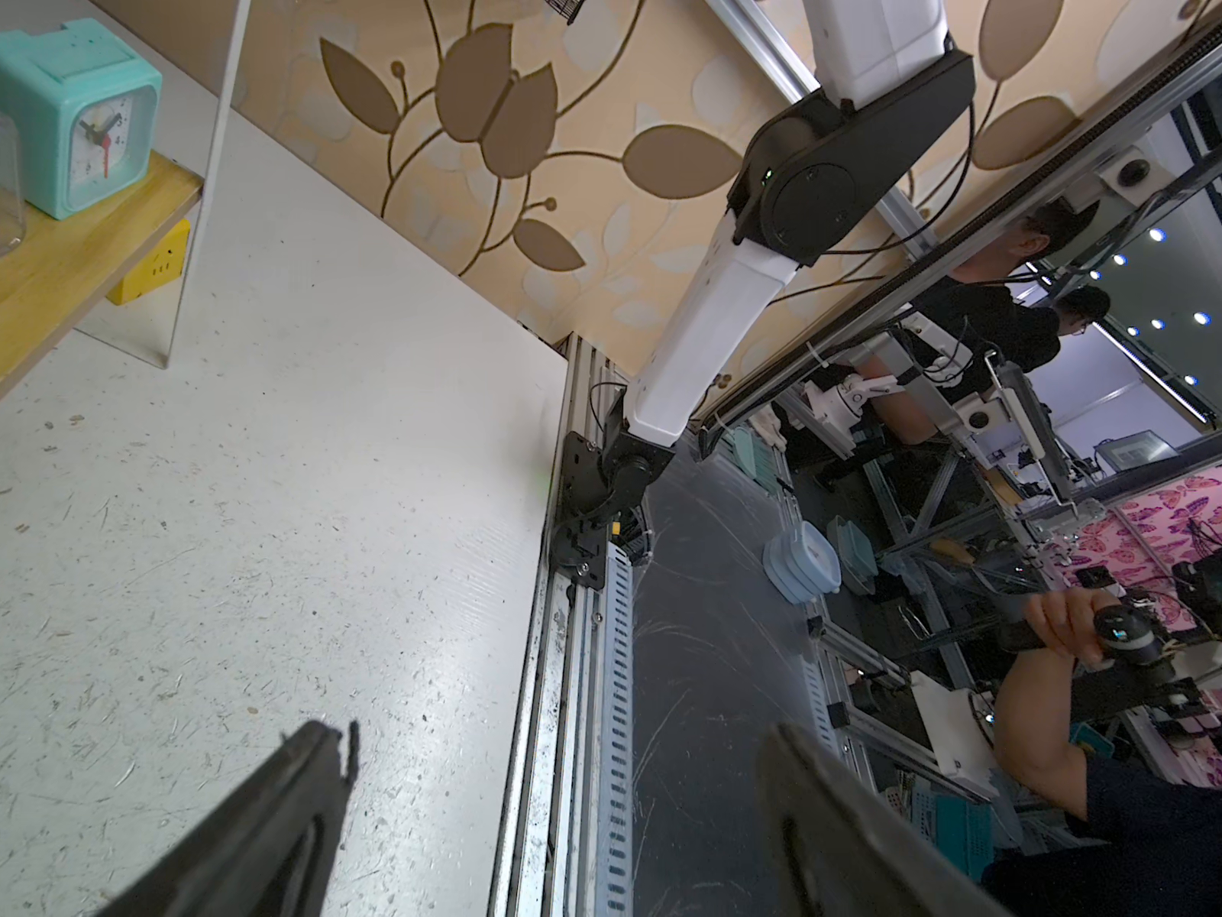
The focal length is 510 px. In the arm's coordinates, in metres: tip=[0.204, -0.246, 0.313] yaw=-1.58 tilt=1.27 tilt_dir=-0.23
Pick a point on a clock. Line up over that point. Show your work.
Clock: at (70, 81)
Spot straight below the gripper: (237, 878)
Gap right in the picture ≈ -0.184 m
Gap up in the picture ≈ 0.214 m
Picture right, in the arm's axes = (cos(yaw), sin(yaw)) = (cos(-1.58), sin(-1.58)) = (-0.009, -1.000)
Picture up, in the arm's axes = (-sin(yaw), cos(yaw)) = (1.000, -0.009)
Move = gap right · picture right + gap up · picture up = -0.184 · (-0.009, -1.000) + 0.214 · (1.000, -0.009) = (0.216, 0.182) m
Target = tip + move = (0.204, -0.246) + (0.216, 0.182) = (0.420, -0.064) m
Length of the move = √(0.216² + 0.182²) = 0.282 m
Already lined up (within 0.02 m)? 0.282 ≥ 0.02, so no
